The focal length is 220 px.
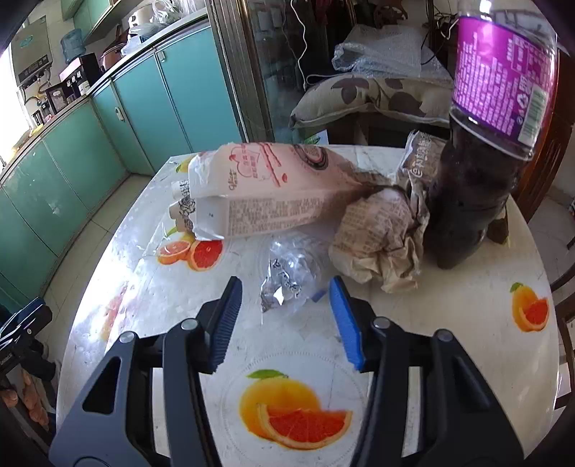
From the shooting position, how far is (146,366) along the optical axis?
0.193 ft

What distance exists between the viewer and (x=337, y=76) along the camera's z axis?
0.491 m

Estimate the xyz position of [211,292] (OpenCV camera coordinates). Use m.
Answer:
(-0.061, 0.055, 0.166)

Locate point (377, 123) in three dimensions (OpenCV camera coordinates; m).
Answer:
(0.243, -0.270, 0.510)

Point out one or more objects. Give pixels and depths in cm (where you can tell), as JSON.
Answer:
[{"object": "purple-label bottle", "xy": [500, 93]}, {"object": "pink milk carton", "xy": [273, 187], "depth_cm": 11.6}, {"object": "crumpled clear plastic wrapper", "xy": [291, 277]}, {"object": "cushion", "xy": [370, 97], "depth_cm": 44.5}, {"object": "table", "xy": [449, 323], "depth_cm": 11.8}, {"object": "crumpled brown paper ball", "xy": [381, 237], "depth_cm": 12.2}]

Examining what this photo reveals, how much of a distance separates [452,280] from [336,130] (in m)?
0.552

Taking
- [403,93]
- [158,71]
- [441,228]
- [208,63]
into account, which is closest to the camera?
[441,228]

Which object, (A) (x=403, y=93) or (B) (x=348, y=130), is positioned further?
(B) (x=348, y=130)

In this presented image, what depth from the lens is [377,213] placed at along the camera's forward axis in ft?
0.405

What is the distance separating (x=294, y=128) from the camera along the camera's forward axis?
0.596 m

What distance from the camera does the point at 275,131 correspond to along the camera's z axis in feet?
1.596

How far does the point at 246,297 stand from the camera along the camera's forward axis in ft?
0.527

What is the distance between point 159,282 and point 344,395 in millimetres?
180

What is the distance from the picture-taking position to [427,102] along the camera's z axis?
1.299 ft

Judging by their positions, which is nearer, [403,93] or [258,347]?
[258,347]

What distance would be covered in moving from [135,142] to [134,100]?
0.312m

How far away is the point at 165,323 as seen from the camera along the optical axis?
0.150 metres

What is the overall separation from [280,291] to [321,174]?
0.088 m
